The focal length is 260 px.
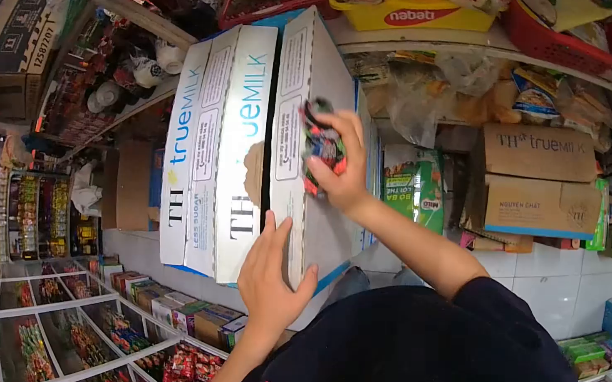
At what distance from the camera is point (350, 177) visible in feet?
0.88

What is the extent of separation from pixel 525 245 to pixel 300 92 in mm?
911

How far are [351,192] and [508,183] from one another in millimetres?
569

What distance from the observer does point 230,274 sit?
317 mm

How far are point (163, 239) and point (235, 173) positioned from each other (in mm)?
174

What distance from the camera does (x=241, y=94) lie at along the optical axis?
339 mm

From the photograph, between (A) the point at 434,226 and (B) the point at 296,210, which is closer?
(B) the point at 296,210

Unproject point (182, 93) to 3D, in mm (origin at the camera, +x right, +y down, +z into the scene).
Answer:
(-215, -172, 384)

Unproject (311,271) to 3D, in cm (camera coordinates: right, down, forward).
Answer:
(0.5, 8.8, 27.3)

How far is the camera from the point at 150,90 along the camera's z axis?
26.75 inches

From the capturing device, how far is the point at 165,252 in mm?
362

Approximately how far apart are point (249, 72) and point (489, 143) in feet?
2.10

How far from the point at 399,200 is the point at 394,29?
738mm

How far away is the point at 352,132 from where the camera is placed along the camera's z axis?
25.9cm

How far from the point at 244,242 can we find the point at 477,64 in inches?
29.47

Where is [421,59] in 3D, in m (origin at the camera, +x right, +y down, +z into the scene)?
(0.341, -0.415, 0.652)

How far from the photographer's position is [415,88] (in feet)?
2.18

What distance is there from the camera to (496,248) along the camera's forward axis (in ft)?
2.41

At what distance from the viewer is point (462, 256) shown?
27.5cm
